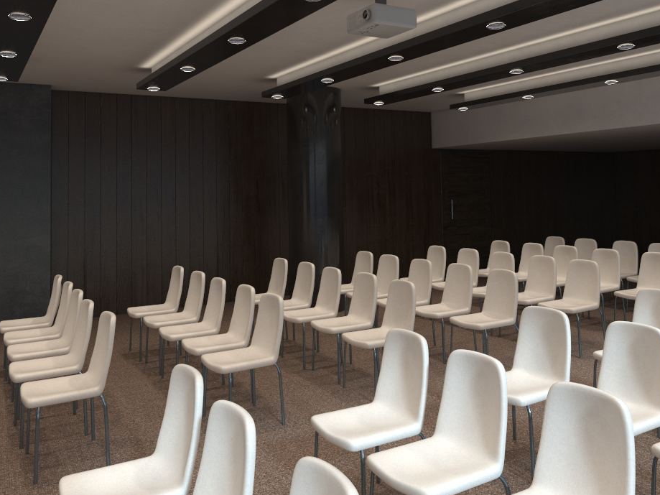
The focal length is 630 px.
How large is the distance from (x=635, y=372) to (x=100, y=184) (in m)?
7.38

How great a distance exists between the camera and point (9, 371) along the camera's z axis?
15.2ft

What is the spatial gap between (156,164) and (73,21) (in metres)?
4.24

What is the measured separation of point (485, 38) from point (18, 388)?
5.07 metres

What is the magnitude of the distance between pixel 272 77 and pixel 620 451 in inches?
252

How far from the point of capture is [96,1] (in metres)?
4.56

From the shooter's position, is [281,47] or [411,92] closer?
[281,47]

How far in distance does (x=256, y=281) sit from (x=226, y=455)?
7784 mm

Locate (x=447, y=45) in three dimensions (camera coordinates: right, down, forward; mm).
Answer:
(1017, -1741, 5268)

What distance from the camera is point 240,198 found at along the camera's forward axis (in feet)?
32.7

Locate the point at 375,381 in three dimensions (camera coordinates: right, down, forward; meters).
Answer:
(0.36, 1.04, 5.15)

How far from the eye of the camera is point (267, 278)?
10.3 metres

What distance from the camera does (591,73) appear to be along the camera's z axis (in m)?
7.52

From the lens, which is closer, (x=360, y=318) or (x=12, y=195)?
(x=360, y=318)

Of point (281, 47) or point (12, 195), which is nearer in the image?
point (281, 47)

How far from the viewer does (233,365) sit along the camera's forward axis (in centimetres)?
459

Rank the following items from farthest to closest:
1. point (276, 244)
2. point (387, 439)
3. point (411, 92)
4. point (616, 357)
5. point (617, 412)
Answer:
1. point (276, 244)
2. point (411, 92)
3. point (616, 357)
4. point (387, 439)
5. point (617, 412)

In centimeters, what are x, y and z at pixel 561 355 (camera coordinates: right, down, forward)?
(144, 66, 403)

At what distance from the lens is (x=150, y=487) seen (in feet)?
9.23

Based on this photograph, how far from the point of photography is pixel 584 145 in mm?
11901

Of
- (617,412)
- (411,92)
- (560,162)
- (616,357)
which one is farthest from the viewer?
(560,162)

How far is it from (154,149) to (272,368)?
4.45 m

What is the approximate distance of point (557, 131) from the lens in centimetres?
930
